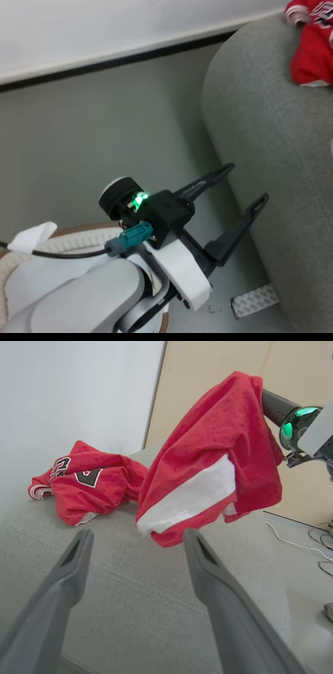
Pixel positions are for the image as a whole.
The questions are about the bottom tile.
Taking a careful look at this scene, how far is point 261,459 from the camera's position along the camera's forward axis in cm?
25.9

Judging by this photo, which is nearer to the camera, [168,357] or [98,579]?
[98,579]

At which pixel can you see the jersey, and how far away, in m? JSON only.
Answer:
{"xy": [85, 489], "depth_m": 0.384}

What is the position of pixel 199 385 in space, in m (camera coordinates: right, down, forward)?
(0.193, -0.725, 1.406)

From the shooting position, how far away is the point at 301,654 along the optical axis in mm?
693

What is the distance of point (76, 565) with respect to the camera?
78 mm

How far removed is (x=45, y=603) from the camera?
6.3 cm

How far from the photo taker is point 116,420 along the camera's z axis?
45.83 inches

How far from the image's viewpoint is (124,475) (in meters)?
0.419

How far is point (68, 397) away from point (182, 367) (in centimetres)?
89.0

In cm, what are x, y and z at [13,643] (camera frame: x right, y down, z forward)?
(-3.8, 3.5, 5.0)

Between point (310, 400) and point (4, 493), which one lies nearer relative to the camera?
point (4, 493)

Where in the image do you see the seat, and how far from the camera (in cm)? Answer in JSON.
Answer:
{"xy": [113, 605], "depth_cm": 32.6}

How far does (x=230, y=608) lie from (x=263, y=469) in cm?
22.2

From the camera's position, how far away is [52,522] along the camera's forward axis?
378mm

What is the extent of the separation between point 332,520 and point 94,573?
1732mm

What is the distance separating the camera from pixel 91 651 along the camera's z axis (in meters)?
0.356

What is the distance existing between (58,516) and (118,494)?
113mm

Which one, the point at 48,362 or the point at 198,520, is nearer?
the point at 198,520
